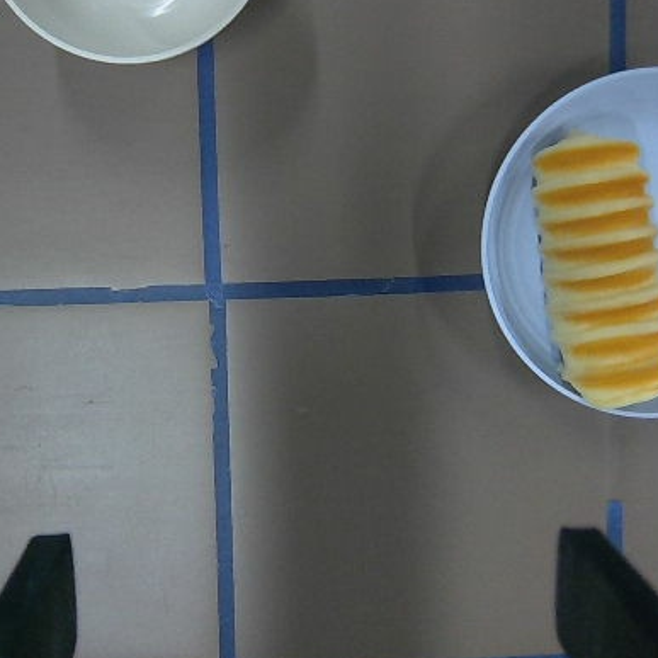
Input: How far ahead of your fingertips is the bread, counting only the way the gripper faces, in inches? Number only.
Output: 11
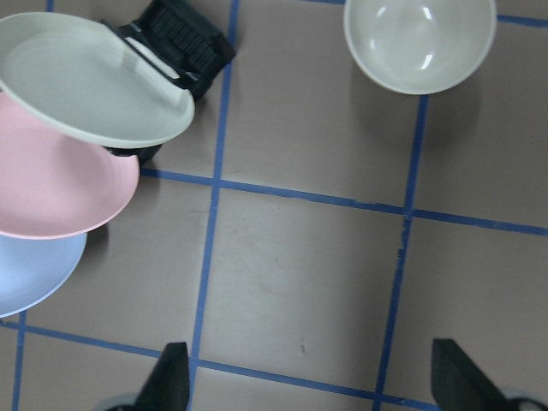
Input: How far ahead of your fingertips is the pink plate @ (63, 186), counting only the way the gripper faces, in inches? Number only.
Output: 12
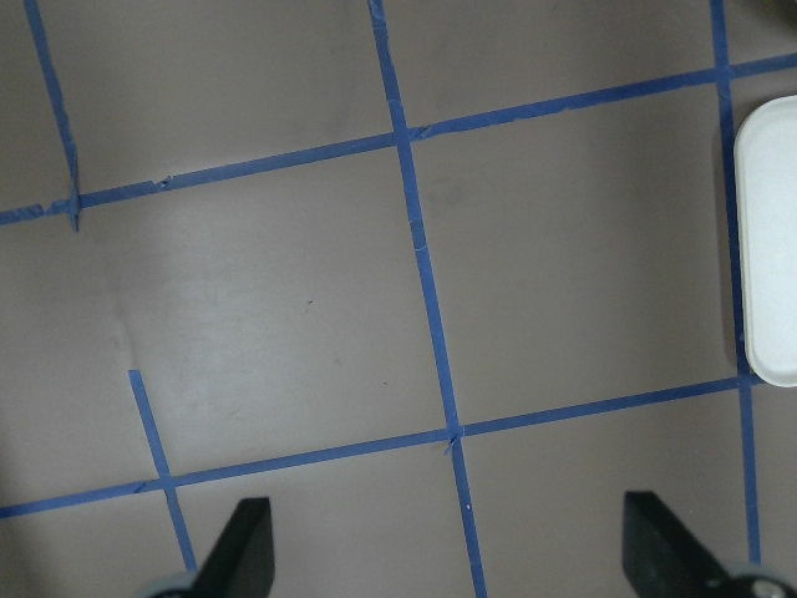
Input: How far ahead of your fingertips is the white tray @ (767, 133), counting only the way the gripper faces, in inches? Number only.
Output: 11
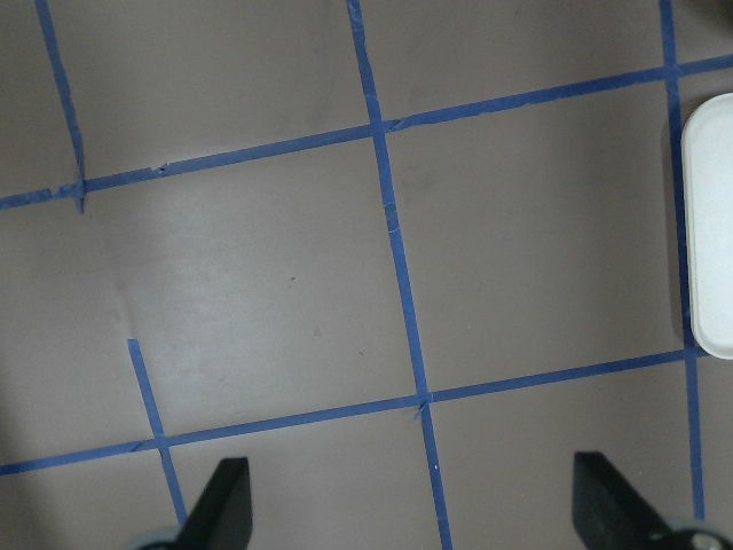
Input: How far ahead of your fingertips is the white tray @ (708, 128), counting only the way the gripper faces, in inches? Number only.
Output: 11
